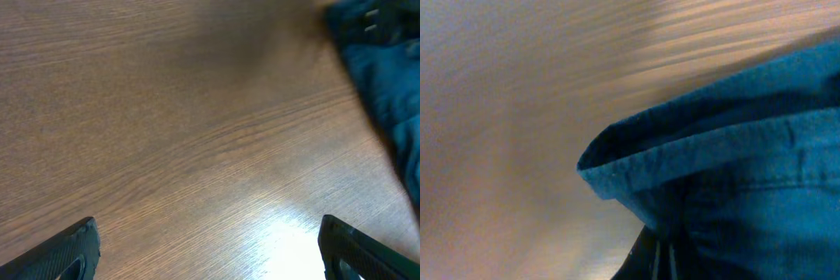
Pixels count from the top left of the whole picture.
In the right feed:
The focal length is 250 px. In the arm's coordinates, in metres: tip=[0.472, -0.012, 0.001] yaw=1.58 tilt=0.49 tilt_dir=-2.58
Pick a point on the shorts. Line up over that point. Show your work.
Shorts: pixel (782, 194)
Spot straight below the gripper: (671, 220)
Offset right in the image ~ 0.043 m
Offset up in the image ~ 0.015 m
Image right, in the arm's axes = (cos(yaw), sin(yaw)) = (cos(1.58), sin(1.58)) = (-0.009, 1.000)
Image up, in the arm's axes = (-sin(yaw), cos(yaw)) = (-1.000, -0.009)
Move = offset right * image right + offset up * image up = 0.043 * (-0.009, 1.000) + 0.015 * (-1.000, -0.009) = (-0.015, 0.043) m
Target = tip + move = (0.472, -0.012) + (-0.015, 0.043) = (0.457, 0.031) m
Length of the move = sqrt((-0.015)**2 + 0.043**2) = 0.046 m
Lined up before the move (within 0.02 m)? 0.046 >= 0.02, so no
